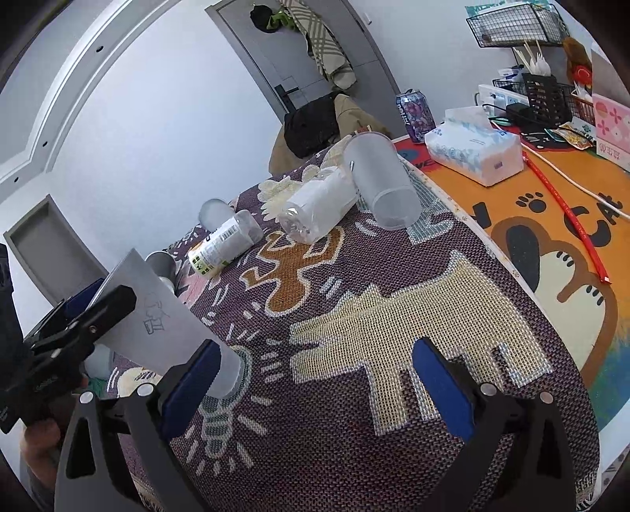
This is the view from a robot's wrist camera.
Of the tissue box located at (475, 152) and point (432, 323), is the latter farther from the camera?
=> No.
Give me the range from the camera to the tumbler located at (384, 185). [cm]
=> Looks like 23.5 centimeters.
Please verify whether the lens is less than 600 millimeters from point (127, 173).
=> No.
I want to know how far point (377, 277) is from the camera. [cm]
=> 22.3 centimeters, roughly.
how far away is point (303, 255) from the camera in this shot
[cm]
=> Roughly 31.1 centimeters.
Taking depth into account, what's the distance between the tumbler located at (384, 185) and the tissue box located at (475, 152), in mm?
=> Straight line: 133 millimeters.
